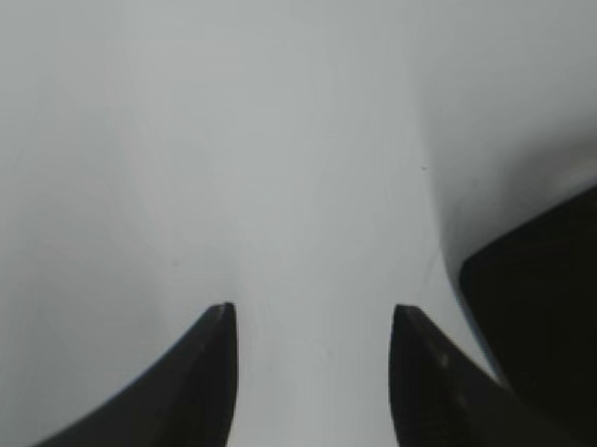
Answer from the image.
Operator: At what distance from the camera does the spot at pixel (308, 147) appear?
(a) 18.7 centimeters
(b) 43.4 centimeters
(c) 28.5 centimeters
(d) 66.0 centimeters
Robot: (c)
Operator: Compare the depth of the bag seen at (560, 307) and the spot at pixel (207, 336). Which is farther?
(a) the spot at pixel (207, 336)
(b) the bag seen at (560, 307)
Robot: (b)
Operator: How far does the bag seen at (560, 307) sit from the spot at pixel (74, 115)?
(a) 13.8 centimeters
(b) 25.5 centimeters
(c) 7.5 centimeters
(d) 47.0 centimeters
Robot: (b)
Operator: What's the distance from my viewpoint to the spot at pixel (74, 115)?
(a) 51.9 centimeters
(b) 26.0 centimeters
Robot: (b)
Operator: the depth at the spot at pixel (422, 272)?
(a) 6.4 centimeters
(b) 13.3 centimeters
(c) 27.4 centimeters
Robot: (c)
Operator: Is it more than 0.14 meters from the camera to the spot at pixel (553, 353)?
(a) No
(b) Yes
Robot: (b)
